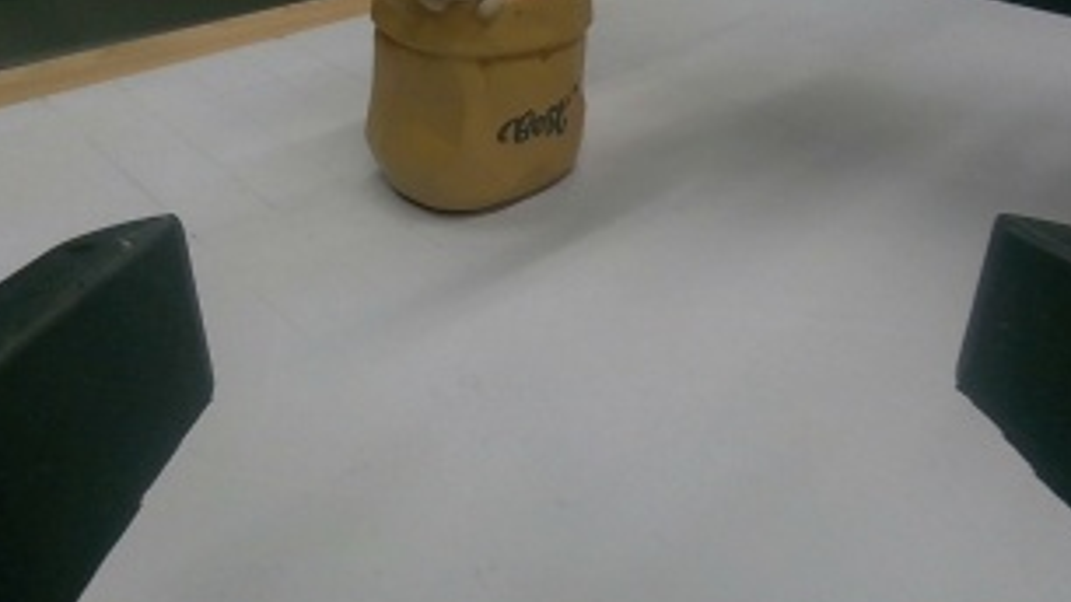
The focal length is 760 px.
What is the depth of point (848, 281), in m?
0.26
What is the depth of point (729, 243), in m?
0.28
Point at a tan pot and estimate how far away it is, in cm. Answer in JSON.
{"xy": [477, 117], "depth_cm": 25.9}
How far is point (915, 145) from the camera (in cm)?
34.8
